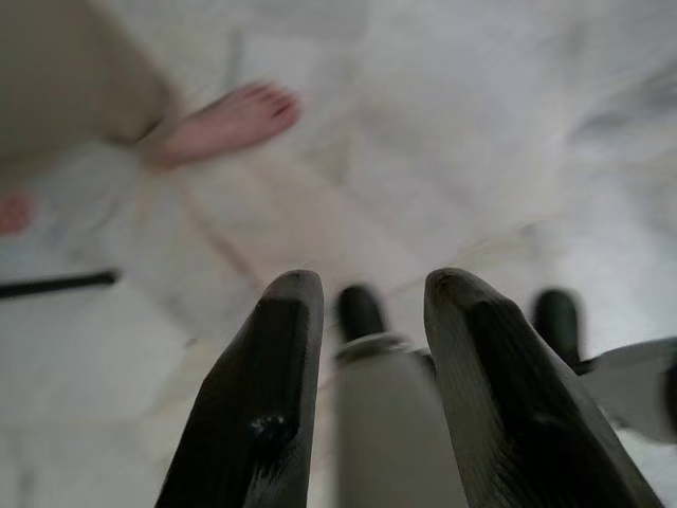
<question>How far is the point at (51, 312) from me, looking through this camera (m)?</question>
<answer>It's 0.837m away.</answer>
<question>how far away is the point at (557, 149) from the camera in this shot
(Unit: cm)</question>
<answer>Roughly 65.6cm.</answer>
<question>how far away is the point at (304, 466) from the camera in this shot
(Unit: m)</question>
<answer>Its depth is about 0.068m.</answer>
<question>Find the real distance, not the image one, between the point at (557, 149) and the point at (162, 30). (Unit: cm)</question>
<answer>That's roughly 69.4cm.</answer>
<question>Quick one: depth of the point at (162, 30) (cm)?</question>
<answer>Estimated at 74.8cm.</answer>
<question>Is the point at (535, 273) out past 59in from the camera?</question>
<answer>Nope.</answer>
